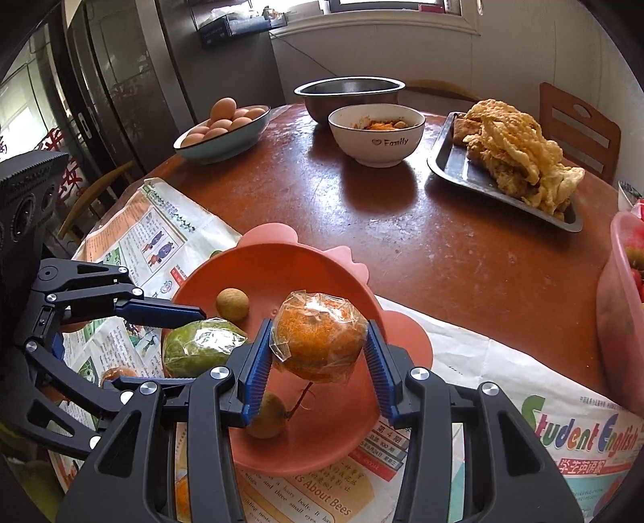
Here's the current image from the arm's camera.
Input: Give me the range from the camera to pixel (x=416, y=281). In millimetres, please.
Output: The range from the camera to pixel (x=416, y=281) is 171mm.
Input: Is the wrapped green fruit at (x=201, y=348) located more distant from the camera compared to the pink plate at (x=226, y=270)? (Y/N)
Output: N
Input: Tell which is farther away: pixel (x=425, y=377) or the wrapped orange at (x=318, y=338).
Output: Out of pixel (x=425, y=377) and the wrapped orange at (x=318, y=338), the one further from the camera is the wrapped orange at (x=318, y=338).
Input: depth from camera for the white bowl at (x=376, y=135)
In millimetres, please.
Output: The white bowl at (x=376, y=135) lies at roughly 216mm from the camera.
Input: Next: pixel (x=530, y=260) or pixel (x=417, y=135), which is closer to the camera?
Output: Looking at pixel (x=530, y=260) and pixel (x=417, y=135), what sits nearer the lens is pixel (x=530, y=260).
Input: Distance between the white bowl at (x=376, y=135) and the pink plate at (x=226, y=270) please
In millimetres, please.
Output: The distance separating the white bowl at (x=376, y=135) and the pink plate at (x=226, y=270) is roughly 188mm.
